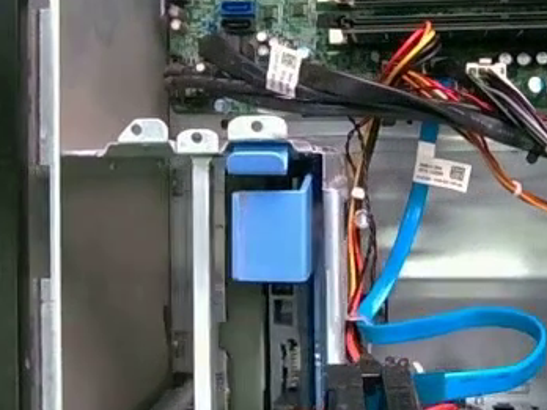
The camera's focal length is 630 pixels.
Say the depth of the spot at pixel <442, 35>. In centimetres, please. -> The camera is 28.2 centimetres from the spot at pixel <442, 35>.
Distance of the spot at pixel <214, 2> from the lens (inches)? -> The camera is 12.6 inches from the spot at pixel <214, 2>.
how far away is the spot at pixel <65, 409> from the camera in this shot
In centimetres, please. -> Depth: 22.7 centimetres.
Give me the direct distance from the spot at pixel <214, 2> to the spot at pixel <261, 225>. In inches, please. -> It comes to 7.1 inches.
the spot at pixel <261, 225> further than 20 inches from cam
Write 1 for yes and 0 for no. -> 0
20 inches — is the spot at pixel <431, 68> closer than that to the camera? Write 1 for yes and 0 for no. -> 1
